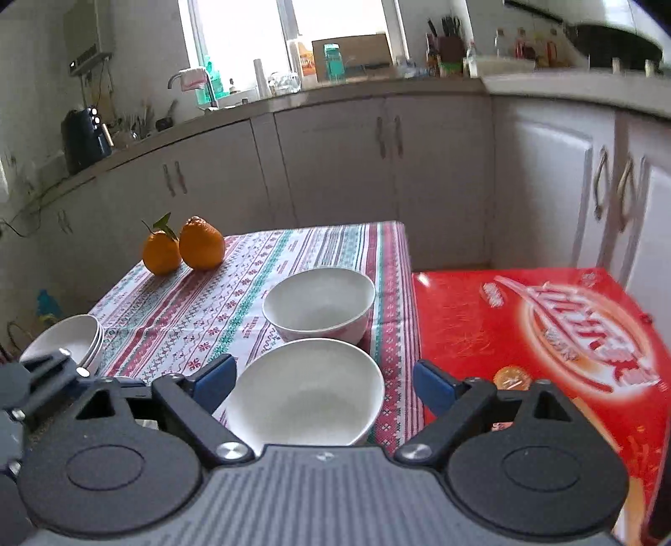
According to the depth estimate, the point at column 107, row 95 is 1268 millimeters from the camera.
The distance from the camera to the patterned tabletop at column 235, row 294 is 436 millimeters.
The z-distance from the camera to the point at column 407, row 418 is 227 millimeters.
